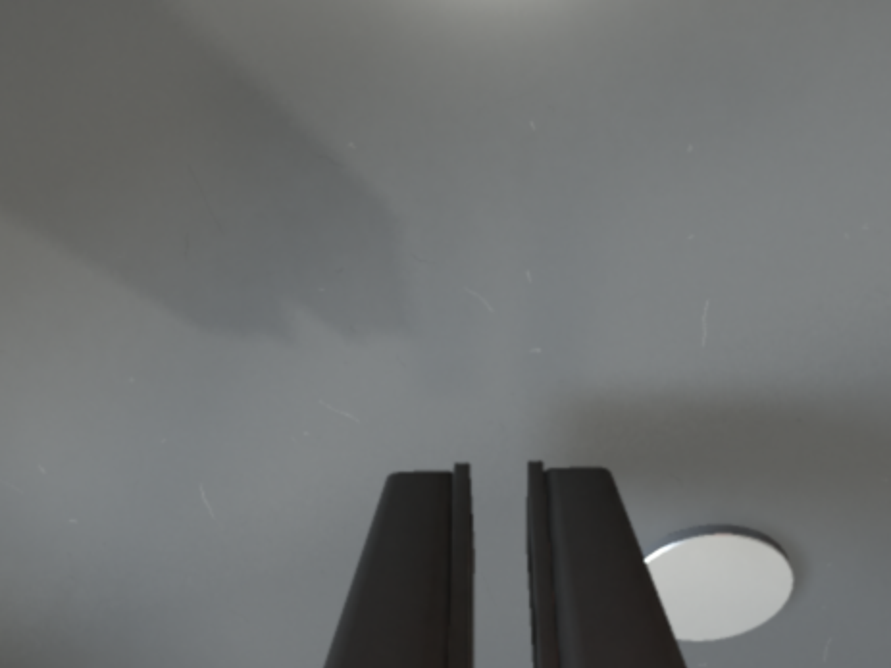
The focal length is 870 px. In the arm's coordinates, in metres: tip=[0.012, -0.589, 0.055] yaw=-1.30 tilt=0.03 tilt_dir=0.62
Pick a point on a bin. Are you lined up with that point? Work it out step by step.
Bin: at (493, 272)
Spot straight below the gripper: (498, 424)
Error right in the picture ≈ -0.001 m
Error up in the picture ≈ 0.019 m
Picture right, in the arm's axes = (cos(yaw), sin(yaw)) = (cos(-1.30), sin(-1.30)) = (0.267, -0.964)
Picture up, in the arm's axes = (-sin(yaw), cos(yaw)) = (0.964, 0.267)
Move = error right * picture right + error up * picture up = -0.001 * (0.267, -0.964) + 0.019 * (0.964, 0.267) = (0.018, 0.006) m
Target = tip + move = (0.012, -0.589) + (0.018, 0.006) = (0.030, -0.583) m
Distance to move = sqrt(0.018^2 + 0.006^2) = 0.019 m
Lined up (within 0.02 m)? 0.019 < 0.02, so yes
